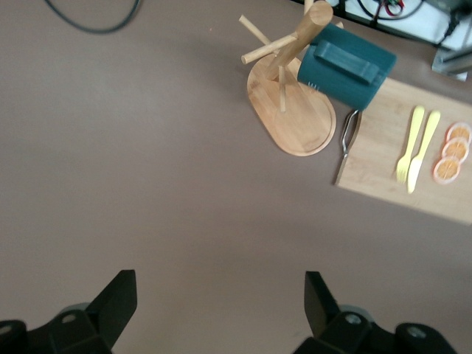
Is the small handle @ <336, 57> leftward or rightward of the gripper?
right
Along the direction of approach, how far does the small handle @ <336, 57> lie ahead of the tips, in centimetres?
17.3 centimetres
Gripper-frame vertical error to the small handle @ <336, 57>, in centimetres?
up by 18.6 centimetres
